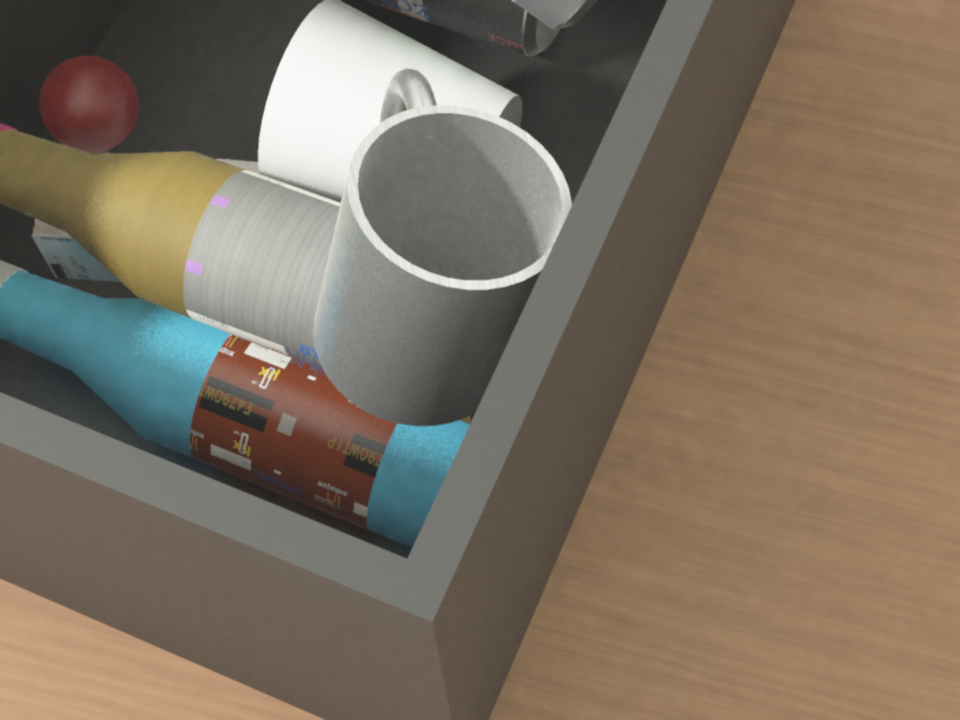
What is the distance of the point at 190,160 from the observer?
0.60m

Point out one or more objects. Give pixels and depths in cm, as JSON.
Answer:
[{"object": "mug", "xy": [445, 224], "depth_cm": 54.6}, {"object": "ball", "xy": [88, 104], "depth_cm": 65.4}]

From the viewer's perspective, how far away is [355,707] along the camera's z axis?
0.57 m

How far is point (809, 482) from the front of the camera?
25.77 inches

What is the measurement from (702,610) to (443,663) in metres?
0.20

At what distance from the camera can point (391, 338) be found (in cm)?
49.3

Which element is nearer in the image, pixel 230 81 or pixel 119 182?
pixel 119 182

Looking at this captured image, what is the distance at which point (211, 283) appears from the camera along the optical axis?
0.59m

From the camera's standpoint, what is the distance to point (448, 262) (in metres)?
0.56

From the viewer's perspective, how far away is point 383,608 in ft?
1.37

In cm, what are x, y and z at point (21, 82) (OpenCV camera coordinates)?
(-19.6, -11.9, 69.6)

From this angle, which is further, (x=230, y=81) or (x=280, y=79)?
(x=230, y=81)

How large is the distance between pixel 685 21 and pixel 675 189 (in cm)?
9.7

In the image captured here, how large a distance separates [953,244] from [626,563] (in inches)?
7.99

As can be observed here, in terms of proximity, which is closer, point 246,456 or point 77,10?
point 246,456

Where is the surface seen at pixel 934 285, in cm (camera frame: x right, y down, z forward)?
(19.3, -3.2, 69.0)

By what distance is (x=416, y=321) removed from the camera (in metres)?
0.48

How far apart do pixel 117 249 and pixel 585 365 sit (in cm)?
19.3
